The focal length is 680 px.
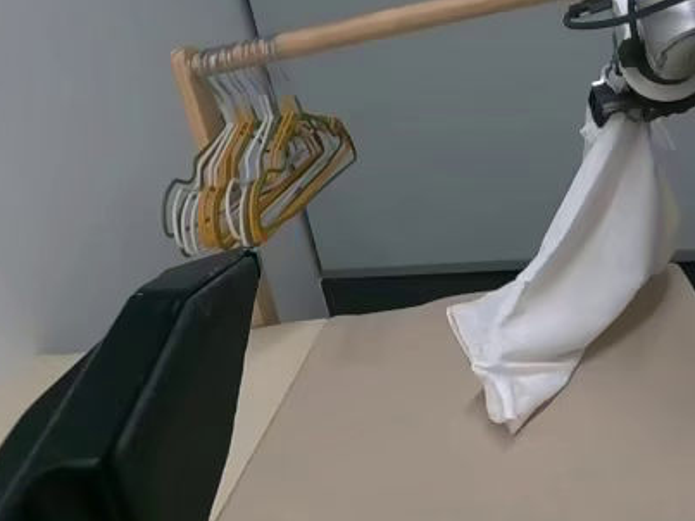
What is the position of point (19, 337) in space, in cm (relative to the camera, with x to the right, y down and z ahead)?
(-36.0, 8.5, 79.0)

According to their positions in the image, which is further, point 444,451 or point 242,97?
point 242,97

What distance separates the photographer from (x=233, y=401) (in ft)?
0.307

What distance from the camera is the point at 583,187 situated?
0.521m

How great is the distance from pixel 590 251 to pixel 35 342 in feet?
2.040

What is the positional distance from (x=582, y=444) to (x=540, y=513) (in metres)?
0.070

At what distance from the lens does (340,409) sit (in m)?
0.573

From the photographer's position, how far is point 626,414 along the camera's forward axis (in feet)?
1.513

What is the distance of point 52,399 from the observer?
70 millimetres

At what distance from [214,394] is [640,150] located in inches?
20.30

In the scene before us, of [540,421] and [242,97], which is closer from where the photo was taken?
[540,421]

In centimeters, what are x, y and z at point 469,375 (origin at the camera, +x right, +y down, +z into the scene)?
(10.4, 9.7, 57.2)

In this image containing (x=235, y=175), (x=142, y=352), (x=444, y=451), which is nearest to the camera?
(x=142, y=352)

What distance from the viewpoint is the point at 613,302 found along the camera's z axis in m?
0.534

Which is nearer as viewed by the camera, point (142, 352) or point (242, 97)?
point (142, 352)

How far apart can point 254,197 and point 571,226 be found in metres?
0.297

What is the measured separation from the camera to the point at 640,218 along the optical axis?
533 mm

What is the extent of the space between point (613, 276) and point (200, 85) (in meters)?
0.459

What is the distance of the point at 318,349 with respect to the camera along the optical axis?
698 mm

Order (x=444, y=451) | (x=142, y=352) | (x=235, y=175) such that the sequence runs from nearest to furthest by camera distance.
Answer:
1. (x=142, y=352)
2. (x=444, y=451)
3. (x=235, y=175)

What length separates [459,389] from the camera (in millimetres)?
555

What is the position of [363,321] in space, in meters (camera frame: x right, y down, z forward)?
(0.018, 0.065, 0.729)

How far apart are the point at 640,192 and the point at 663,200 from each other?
41mm
